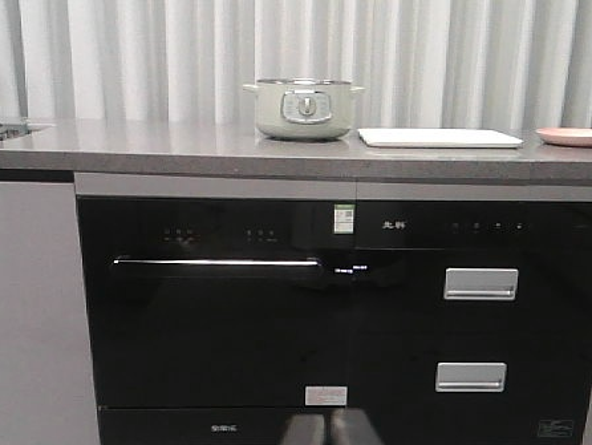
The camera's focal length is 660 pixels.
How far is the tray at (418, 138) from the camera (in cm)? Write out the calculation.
True size ≈ 39.4 cm
Opposite edges: (358, 138), (522, 140)
Size in pixels = √((522 − 358)² + (140 − 138)²) = 164 px
Depth = focal length × true size ÷ size in pixels = 660 × 39.4 ÷ 164 = 158.6 cm
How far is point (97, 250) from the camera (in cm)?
141.6
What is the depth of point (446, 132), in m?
1.76
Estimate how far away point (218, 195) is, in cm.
138.9
